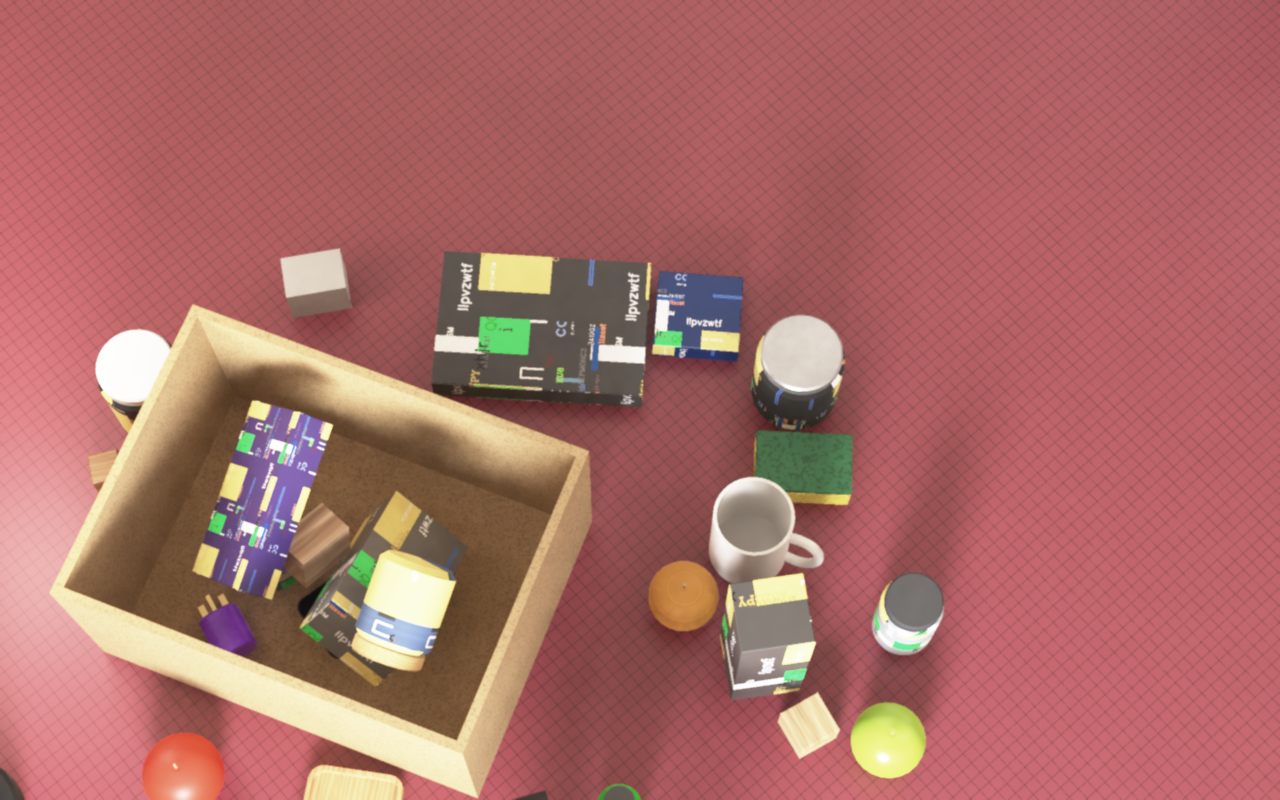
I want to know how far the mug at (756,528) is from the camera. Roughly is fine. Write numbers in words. two hundred twenty-one centimetres
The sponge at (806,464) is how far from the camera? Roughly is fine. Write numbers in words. two hundred twenty centimetres
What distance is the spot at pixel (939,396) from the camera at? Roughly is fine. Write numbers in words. two hundred twenty-seven centimetres
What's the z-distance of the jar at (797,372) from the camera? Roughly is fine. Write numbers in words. two hundred fifteen centimetres
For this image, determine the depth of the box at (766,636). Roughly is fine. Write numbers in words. one hundred ninety-seven centimetres
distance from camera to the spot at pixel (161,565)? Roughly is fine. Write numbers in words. two hundred nineteen centimetres
